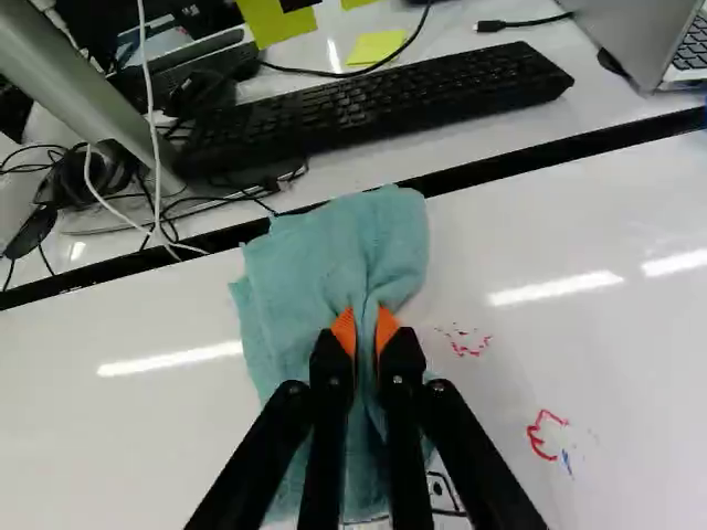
Estimate the distance from the camera to the keyboard at x=387, y=104. Use centimeters. Answer: 28.6
hey which is further back, the towel at x=322, y=260 or point x=344, y=64 Answer: point x=344, y=64
Does point x=441, y=135 appear deeper in the image than point x=379, y=263? Reply YES or NO. Answer: YES
For this image, determine the depth of point x=397, y=223. Use centimeters. Answer: 22.8
Point x=187, y=104 — depth in centimeters? Answer: 37.1
Find the distance between the towel at x=322, y=260 and point x=344, y=64. Use centimeters. Answer: 36.5
